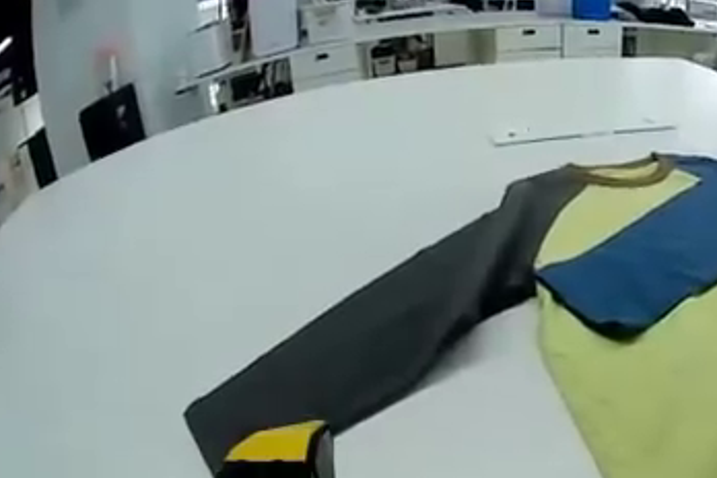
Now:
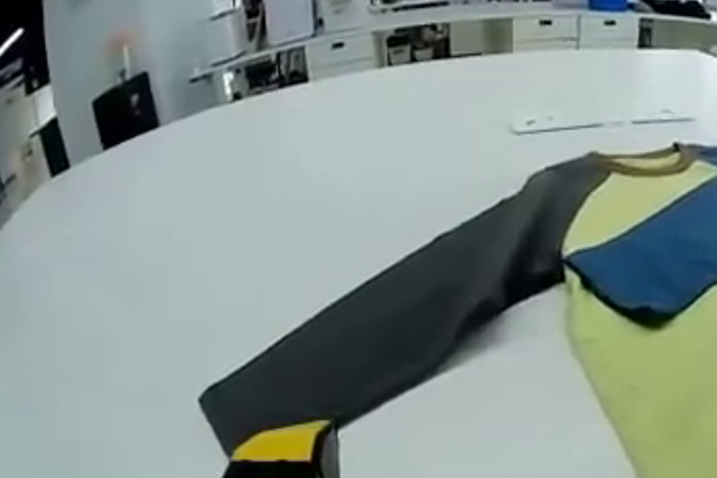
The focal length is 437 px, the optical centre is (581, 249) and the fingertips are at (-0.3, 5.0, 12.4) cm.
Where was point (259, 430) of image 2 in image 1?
[253, 431]
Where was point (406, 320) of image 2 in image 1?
[387, 335]
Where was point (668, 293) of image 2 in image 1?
[639, 307]
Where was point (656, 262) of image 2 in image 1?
[631, 274]
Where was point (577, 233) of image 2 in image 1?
[551, 247]
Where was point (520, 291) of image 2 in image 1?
[495, 305]
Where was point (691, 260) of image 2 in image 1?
[666, 271]
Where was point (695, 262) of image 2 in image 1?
[670, 274]
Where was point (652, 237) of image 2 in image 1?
[627, 249]
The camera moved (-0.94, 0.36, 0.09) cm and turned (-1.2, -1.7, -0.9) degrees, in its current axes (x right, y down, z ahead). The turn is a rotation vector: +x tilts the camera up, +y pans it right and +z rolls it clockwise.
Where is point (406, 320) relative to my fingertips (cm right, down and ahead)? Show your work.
Match in image 1: (387, 335)
Lens distortion: too large to triangulate
Estimated depth ≈ 28.6 cm
Right of the camera ≈ -12.3 cm
Down from the camera ≈ 5.0 cm
Offset = (right, down, depth) - fingertips = (-12.3, 5.0, 28.6) - (-0.3, 5.0, 12.4) = (-12.0, 0.0, 16.2) cm
Is that point where the fingertips would close? no
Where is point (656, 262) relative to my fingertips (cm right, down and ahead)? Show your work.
Match in image 1: (631, 274)
Lens distortion: small
Without the rotation = (631, 274) rotated by (1.2, 1.7, 0.9) degrees = (644, 266)
Parallax in x = 644 - 656 = -12 px
Pixels from centre = 644 - 581 = 63 px
Depth = (focal length * move right - pixels from centre * move ahead) / parallax = (437 * (-0.94) - 63 * 0.09) / (-12) = (-410.78 - 5.67) / (-12) = -416.45 / (-12) = 34.7 cm
Right of the camera = (x - centre x) * depth / focal length = (656 - 581) * 34.7 / 437 = 6.0 cm
Down from the camera = (y - centre y) * depth / focal length = (262 - 249) * 34.7 / 437 = 1.0 cm
Offset = (right, down, depth) - fingertips = (6.0, 1.0, 34.7) - (-0.3, 5.0, 12.4) = (6.3, -4.0, 22.3) cm
Is that point where the fingertips would close? no
